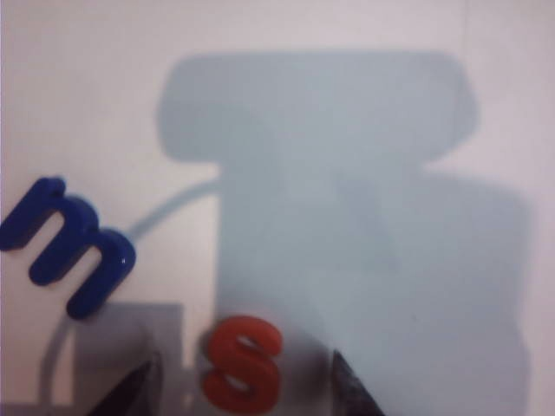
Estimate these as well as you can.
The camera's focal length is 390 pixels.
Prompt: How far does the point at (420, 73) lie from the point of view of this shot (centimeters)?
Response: Roughly 10.1 cm.

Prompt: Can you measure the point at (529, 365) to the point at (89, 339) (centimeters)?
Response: Roughly 11.6 cm.

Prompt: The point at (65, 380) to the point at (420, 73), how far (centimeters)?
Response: Roughly 12.5 cm.

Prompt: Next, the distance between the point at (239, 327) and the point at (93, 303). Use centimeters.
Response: Roughly 3.8 cm.

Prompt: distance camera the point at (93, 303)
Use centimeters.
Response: Roughly 10.2 cm.

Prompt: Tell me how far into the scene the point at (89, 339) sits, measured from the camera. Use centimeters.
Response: Roughly 10.7 cm.

